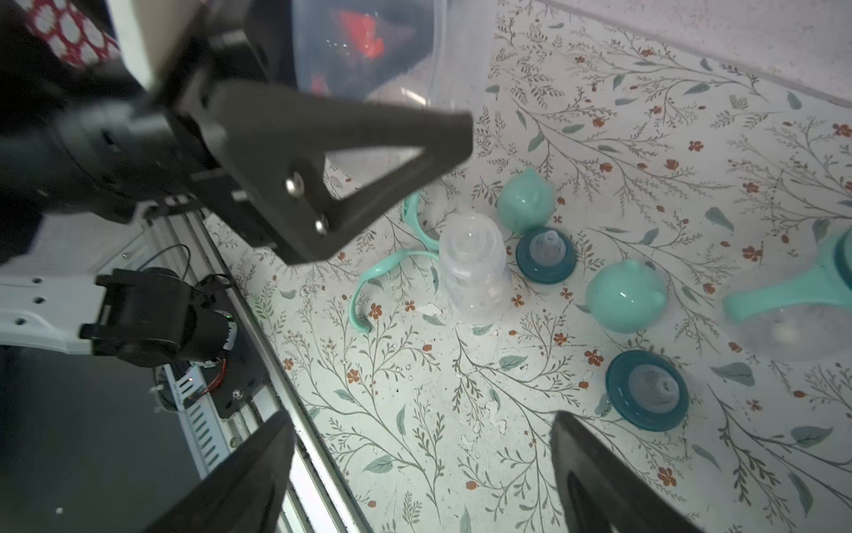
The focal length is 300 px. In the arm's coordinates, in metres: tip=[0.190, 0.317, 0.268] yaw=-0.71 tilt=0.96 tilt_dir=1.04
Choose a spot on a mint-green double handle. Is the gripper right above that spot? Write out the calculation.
Mint-green double handle: at (383, 267)
Going straight down, the gripper lands at: (481, 428)
Offset right in the image ≈ -0.112 m
Offset up in the image ≈ 0.175 m
Image right, in the arm's axes = (cos(yaw), sin(yaw)) = (cos(-0.71), sin(-0.71)) = (0.758, -0.652)
Image up, in the arm's axes = (-sin(yaw), cos(yaw)) = (0.652, 0.758)
Move = offset right * image right + offset up * image up = -0.112 * (0.758, -0.652) + 0.175 * (0.652, 0.758) = (0.029, 0.206) m
New position = tip + move = (0.190, 0.317) + (0.029, 0.206) = (0.219, 0.523) m
Length of the move = sqrt(0.029^2 + 0.206^2) = 0.208 m
Lined up (within 0.02 m)? 0.208 >= 0.02, so no
